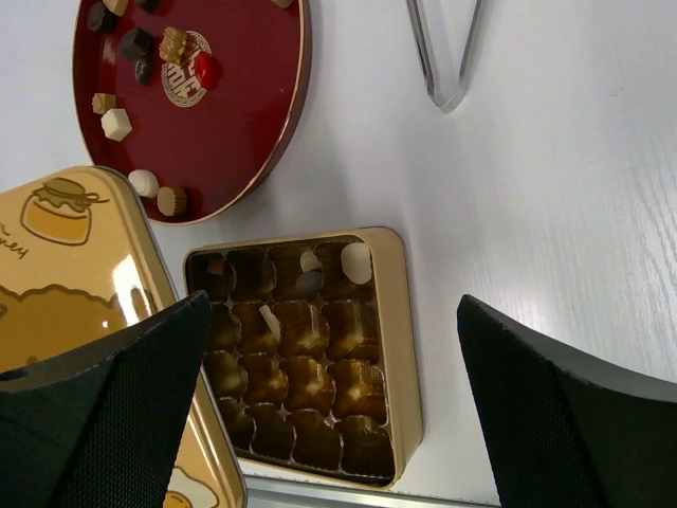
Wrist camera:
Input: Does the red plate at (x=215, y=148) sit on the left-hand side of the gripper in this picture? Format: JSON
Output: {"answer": true}
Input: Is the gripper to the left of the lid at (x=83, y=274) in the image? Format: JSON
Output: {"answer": false}
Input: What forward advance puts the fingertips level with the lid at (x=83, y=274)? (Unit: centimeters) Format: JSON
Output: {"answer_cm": 2.4}
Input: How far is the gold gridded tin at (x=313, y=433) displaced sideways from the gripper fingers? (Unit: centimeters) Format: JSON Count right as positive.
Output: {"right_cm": -1.8}
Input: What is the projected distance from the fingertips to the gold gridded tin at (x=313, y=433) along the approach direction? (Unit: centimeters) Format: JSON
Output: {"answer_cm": 1.6}
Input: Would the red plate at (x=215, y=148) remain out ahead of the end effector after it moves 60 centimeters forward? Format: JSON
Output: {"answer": false}
